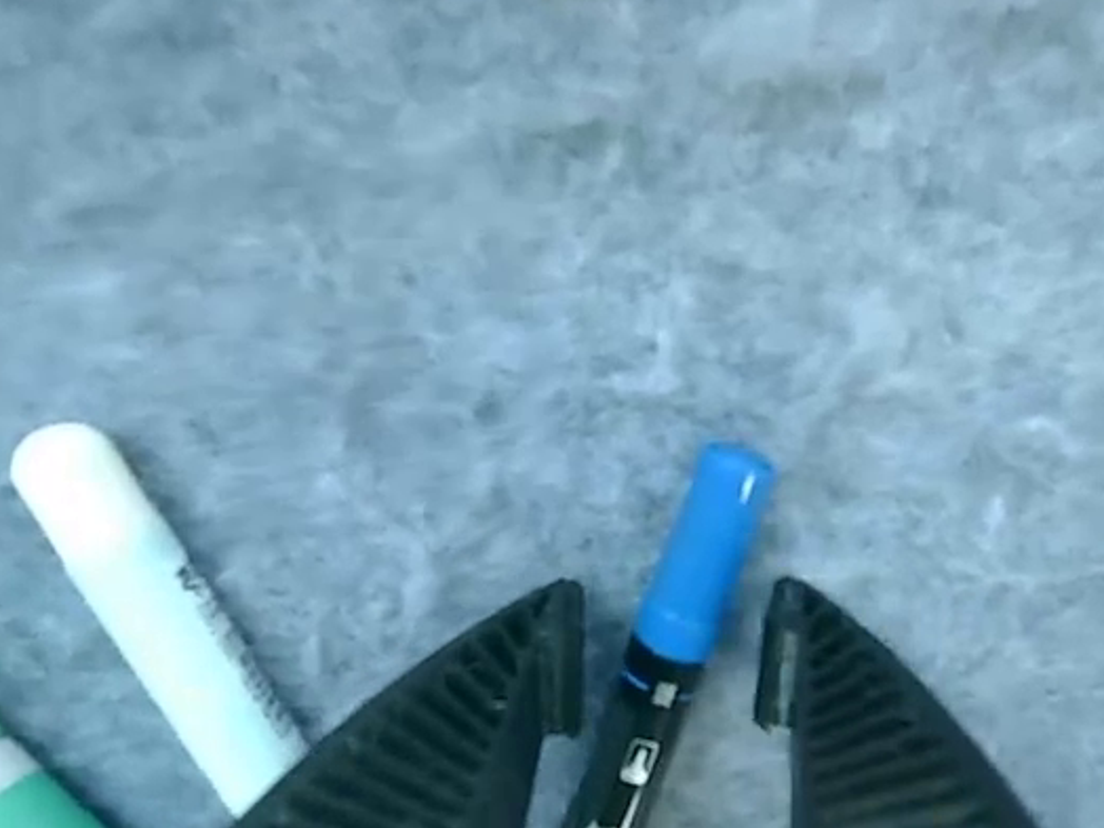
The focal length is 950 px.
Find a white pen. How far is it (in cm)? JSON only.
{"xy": [142, 601], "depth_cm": 11.6}
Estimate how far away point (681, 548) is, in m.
0.113
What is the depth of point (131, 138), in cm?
10.8
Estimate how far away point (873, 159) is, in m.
0.103
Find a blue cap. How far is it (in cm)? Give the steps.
Location: (700, 538)
Edge pixels: (666, 657), (742, 447)
Size in the image = √((742 − 666)² + (657 − 447)²) = 223 px
Real size ≈ 2.7 cm
Distance = focal length × real size ÷ size in the image = 950 × 2.7 ÷ 223 = 11.5 cm
